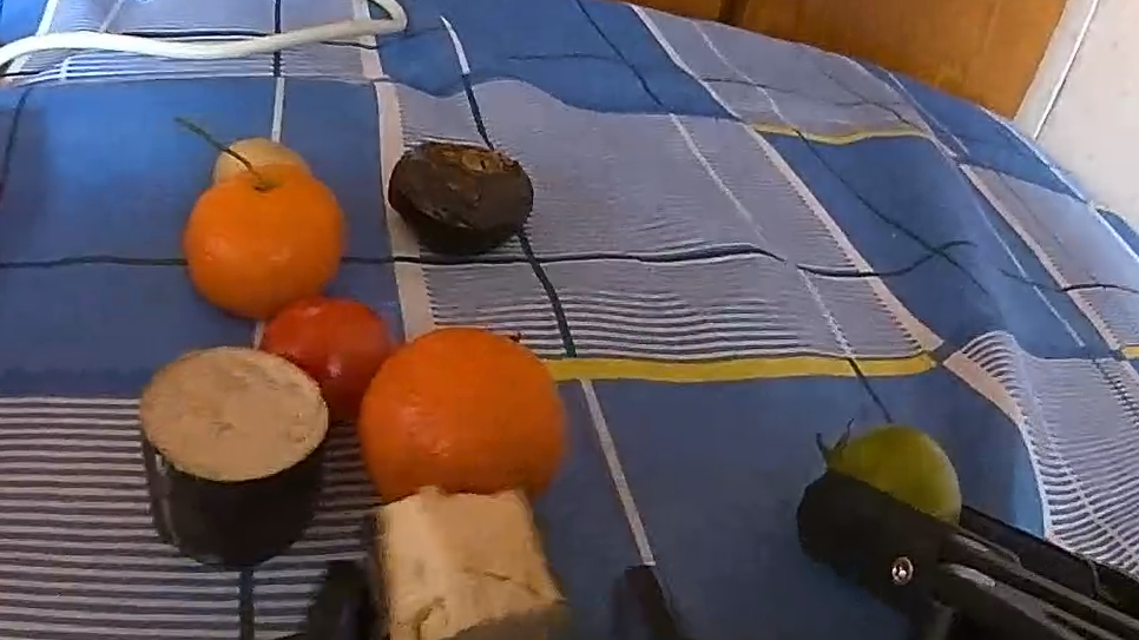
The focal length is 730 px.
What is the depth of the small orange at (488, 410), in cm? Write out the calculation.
Physical span ≈ 3.7 cm
Endpoints: (358, 416), (562, 408)
Apparent span = sqrt((562 - 358)^2 + (416 - 408)^2) = 204 px
Distance from the camera = focal length * physical span / apparent span = 730 * 3.7 / 204 = 13.2 cm
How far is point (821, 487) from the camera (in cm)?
13.8
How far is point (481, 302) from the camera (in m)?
0.194
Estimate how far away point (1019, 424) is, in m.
0.177
